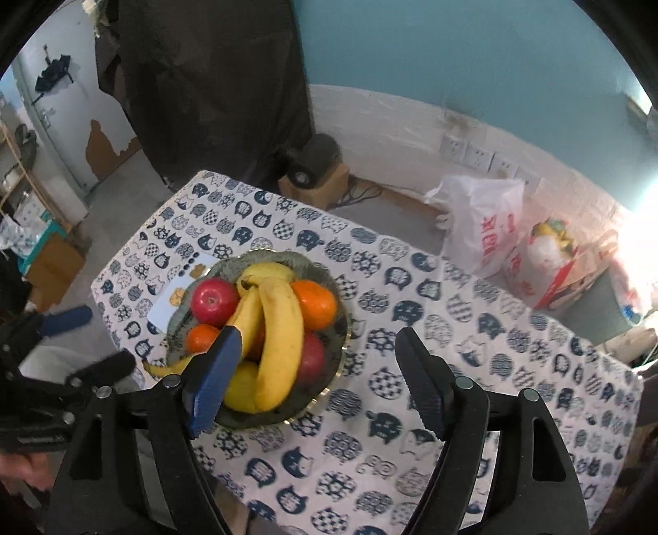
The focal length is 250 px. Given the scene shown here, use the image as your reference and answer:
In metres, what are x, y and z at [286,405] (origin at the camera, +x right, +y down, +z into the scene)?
(-0.034, 0.145, 0.236)

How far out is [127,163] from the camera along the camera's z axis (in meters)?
1.737

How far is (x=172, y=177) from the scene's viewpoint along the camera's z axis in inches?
39.57

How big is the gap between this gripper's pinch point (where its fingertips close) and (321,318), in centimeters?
14.7

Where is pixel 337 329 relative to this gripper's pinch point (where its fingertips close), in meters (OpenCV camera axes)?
(0.021, 0.036, 0.154)

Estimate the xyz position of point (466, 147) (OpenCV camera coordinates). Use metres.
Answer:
(0.450, -0.363, 0.614)

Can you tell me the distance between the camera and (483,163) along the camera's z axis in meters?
0.611

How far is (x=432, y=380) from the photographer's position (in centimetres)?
7.6

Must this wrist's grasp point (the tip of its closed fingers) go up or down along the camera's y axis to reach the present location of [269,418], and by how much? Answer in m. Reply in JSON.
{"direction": "down", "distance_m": 0.120}

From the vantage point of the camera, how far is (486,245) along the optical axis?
23.98 inches

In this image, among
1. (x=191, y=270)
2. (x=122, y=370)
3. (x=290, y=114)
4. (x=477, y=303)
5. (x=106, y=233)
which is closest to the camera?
(x=122, y=370)

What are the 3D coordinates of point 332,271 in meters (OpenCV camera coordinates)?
(0.020, 0.007, 0.374)

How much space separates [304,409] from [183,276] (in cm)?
31.3

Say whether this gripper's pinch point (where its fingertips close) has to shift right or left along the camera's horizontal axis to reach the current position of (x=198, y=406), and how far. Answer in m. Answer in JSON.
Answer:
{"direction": "left", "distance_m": 0.041}

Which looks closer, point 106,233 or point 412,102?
point 412,102

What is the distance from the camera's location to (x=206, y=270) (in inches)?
15.99

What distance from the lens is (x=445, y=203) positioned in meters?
0.657

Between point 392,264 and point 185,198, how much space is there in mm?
470

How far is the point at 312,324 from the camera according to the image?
0.277 m

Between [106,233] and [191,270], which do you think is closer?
[191,270]

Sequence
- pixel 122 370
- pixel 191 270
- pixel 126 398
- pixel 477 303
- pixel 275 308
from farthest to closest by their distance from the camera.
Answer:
pixel 191 270 → pixel 477 303 → pixel 275 308 → pixel 122 370 → pixel 126 398

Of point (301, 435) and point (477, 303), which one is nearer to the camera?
point (301, 435)

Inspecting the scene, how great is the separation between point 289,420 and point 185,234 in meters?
0.414

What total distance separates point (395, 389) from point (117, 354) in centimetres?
26.6

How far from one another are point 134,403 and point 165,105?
73.0 cm

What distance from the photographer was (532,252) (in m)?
0.481

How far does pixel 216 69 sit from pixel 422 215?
0.841 meters
